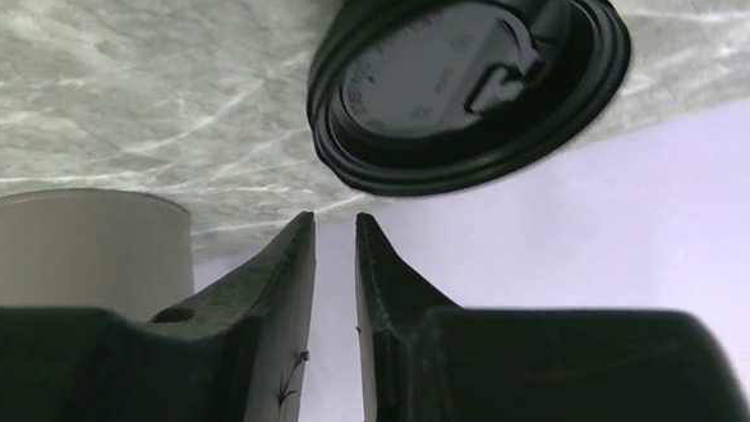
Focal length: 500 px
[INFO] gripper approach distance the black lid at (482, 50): 3.5cm
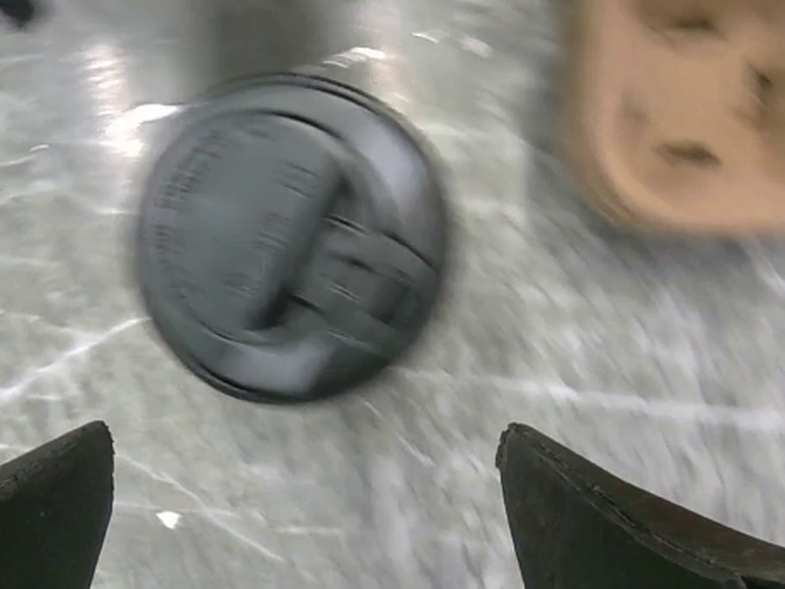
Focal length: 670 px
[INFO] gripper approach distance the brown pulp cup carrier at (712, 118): 14.9cm
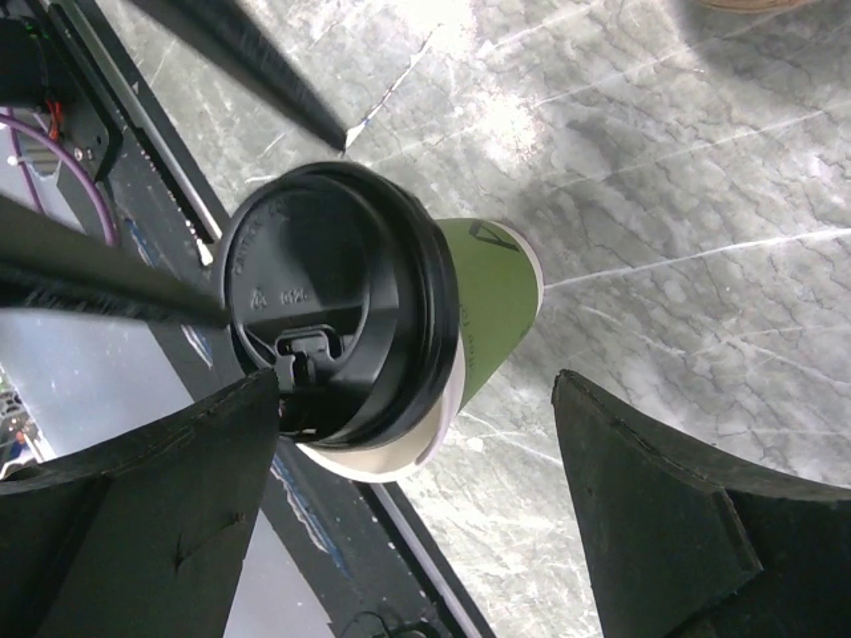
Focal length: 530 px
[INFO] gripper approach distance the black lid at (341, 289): 1.2cm
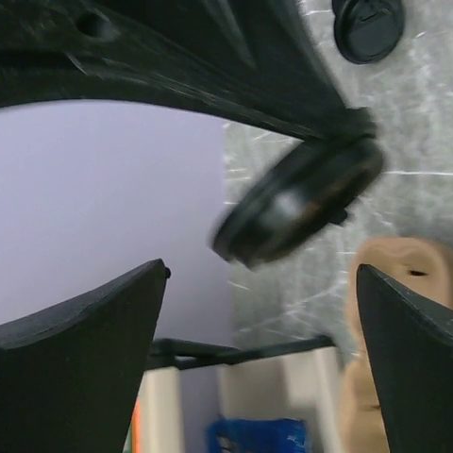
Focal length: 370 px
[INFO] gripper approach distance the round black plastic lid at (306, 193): 1.1cm
